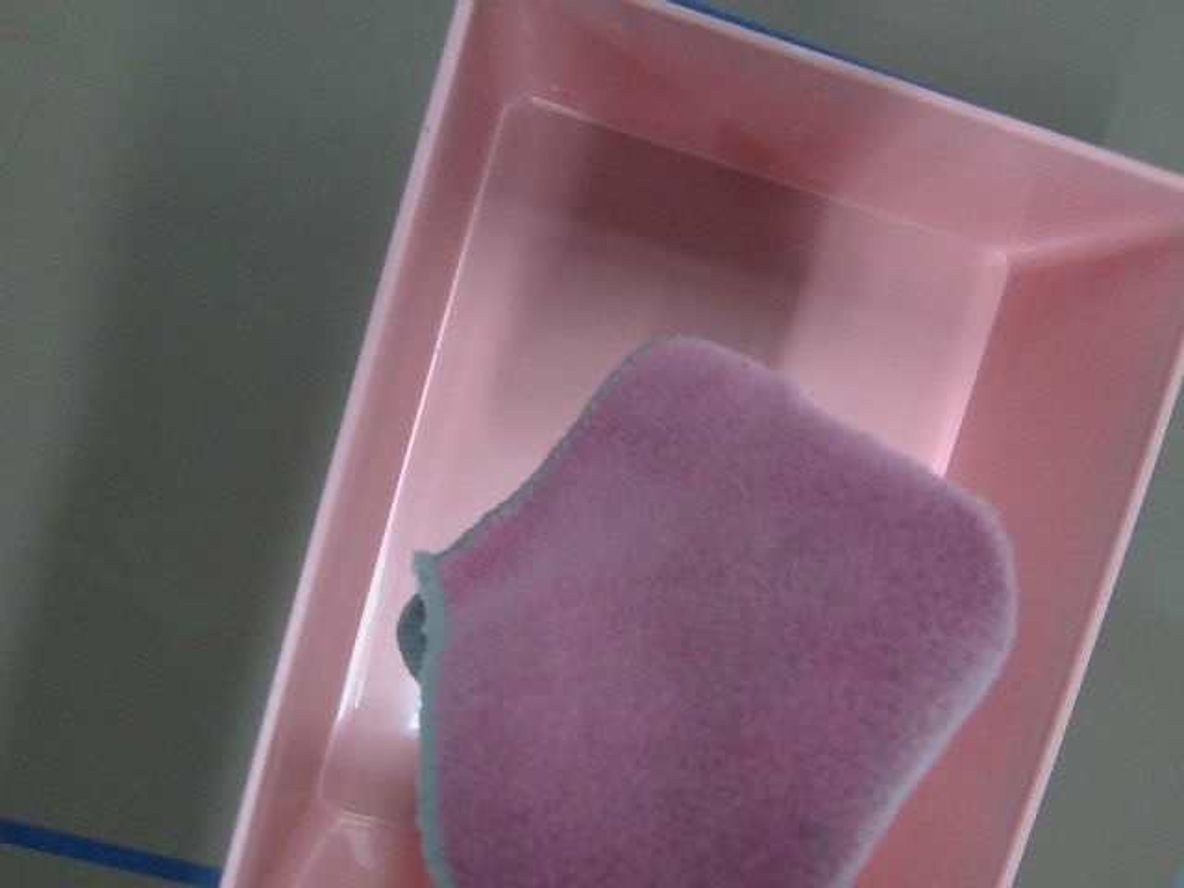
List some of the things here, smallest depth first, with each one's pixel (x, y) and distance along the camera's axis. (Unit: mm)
1. pink cloth: [724, 629], 126 mm
2. pink plastic box: [998, 300], 359 mm

